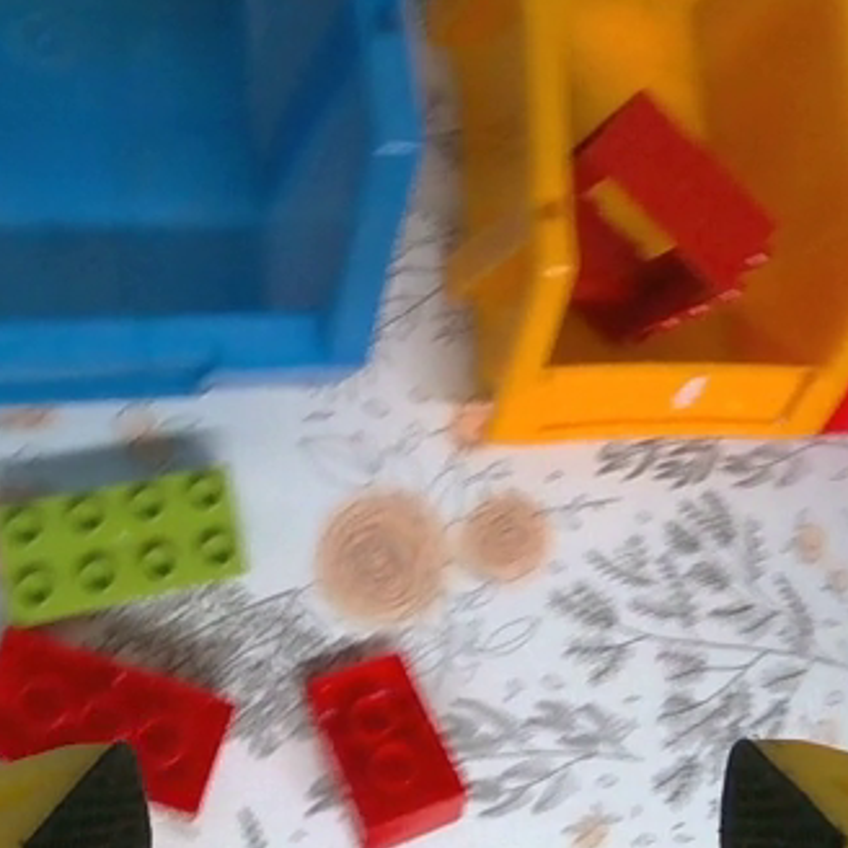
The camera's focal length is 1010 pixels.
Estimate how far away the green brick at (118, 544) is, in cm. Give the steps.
Actual span ≈ 6.1 cm
Edge pixels: (4, 569), (234, 520)
Span in pixels = √((234 − 4)² + (569 − 520)²) = 235 px
Depth = focal length × actual span ÷ span in pixels = 1010 × 6.1 ÷ 235 = 26.2 cm
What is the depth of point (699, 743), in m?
0.338
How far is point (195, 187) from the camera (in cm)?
31.1
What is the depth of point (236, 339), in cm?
25.3
